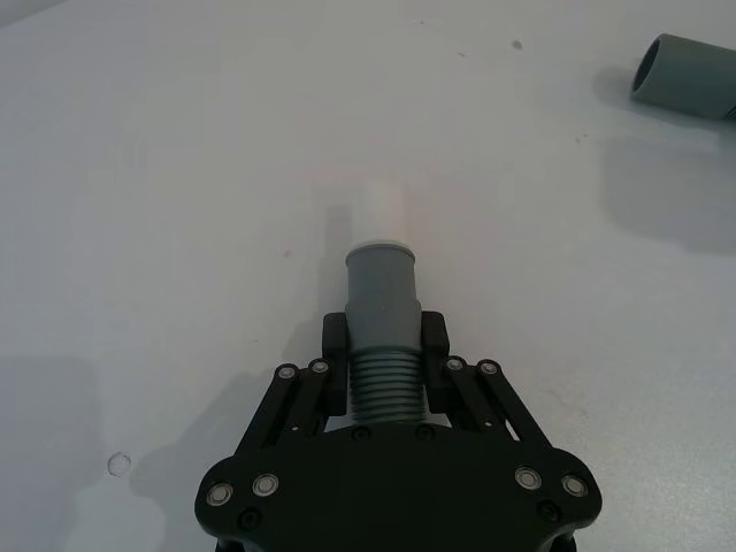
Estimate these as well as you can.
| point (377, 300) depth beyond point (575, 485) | 6.0 centimeters |
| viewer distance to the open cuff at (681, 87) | 22.3 centimeters |
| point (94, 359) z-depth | 18.1 centimeters |
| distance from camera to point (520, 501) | 9.7 centimeters |
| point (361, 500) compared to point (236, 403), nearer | Point (361, 500) |
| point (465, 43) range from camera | 25.9 centimeters |
